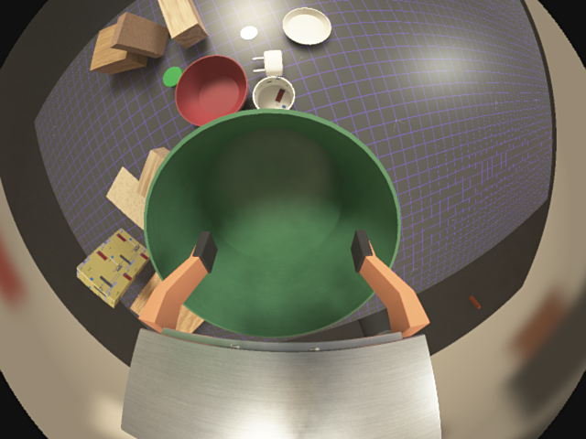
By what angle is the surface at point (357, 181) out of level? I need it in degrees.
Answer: 87
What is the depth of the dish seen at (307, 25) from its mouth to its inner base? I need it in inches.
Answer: 0.4
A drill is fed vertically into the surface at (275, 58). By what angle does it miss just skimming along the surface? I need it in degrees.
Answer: 88
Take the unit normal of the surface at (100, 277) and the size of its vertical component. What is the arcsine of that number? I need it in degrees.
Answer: 0
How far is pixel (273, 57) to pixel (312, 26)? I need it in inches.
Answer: 3.5
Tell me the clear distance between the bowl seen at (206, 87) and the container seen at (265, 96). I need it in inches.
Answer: 0.3
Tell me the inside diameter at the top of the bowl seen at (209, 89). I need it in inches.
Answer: 3.6
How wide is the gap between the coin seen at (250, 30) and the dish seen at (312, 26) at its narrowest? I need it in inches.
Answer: 1.5
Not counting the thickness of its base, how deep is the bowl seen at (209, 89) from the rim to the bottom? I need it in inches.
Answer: 1.6
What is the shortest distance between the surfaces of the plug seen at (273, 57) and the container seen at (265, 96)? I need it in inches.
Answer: 0.4
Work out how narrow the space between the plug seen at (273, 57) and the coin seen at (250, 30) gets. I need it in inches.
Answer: 1.4
